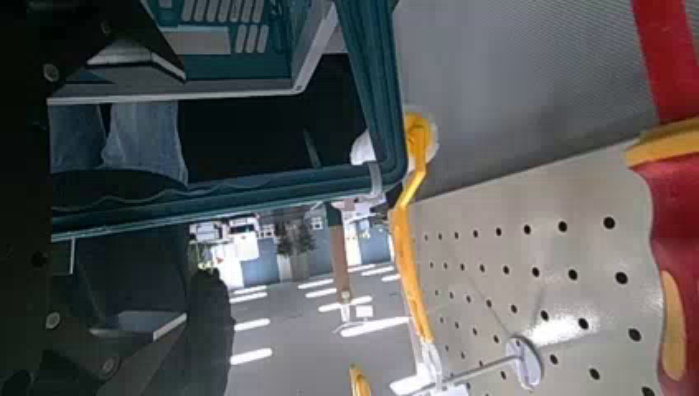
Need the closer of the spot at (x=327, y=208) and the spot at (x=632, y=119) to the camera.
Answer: For the spot at (x=327, y=208) versus the spot at (x=632, y=119), closer to the camera is the spot at (x=632, y=119).
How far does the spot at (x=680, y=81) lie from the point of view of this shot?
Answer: Along the camera's viewing axis, the spot at (x=680, y=81) is 8.6 cm out.
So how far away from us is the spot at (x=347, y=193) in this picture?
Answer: The spot at (x=347, y=193) lies at roughly 15.5 cm from the camera.
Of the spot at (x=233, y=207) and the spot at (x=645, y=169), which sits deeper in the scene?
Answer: Between the spot at (x=645, y=169) and the spot at (x=233, y=207), the one that lies farther from the camera is the spot at (x=233, y=207).
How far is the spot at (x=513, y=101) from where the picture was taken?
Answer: The camera sees the spot at (x=513, y=101) at a depth of 28.3 cm.
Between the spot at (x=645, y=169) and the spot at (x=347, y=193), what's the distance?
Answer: The spot at (x=347, y=193) lies at a distance from the spot at (x=645, y=169) of about 10.0 cm.
